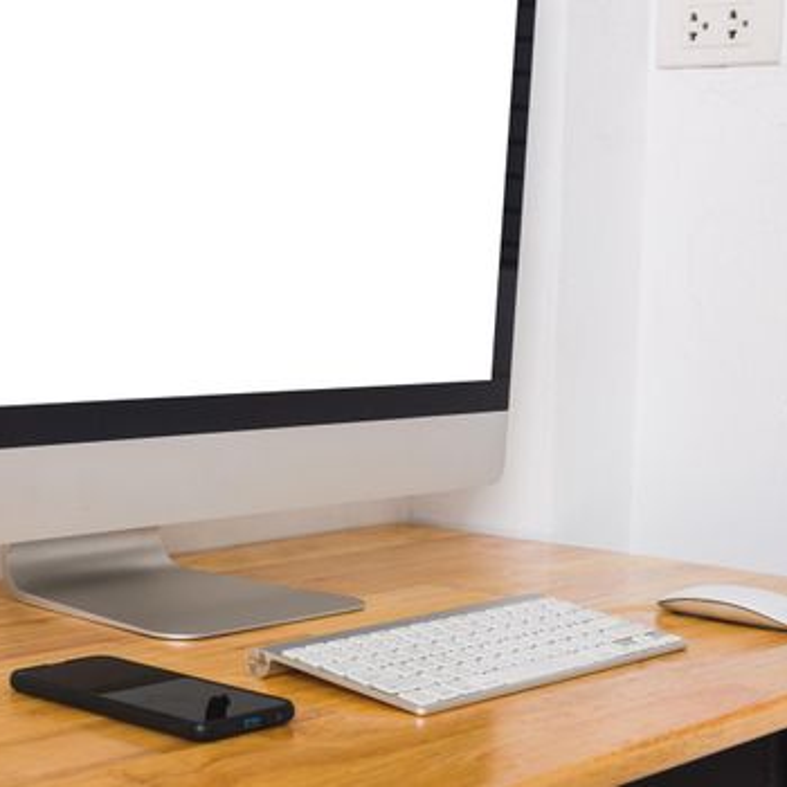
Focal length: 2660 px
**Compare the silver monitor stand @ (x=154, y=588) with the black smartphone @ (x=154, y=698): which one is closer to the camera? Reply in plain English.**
It looks like the black smartphone is nearer.

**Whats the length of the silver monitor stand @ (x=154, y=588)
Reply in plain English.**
Looks like 0.23 m.

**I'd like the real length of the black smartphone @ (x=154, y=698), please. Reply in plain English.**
Estimated 0.15 m.

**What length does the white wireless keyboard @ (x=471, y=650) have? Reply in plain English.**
Around 0.25 m long.

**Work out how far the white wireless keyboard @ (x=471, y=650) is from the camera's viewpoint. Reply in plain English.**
It's roughly 1.57 m from the lens.

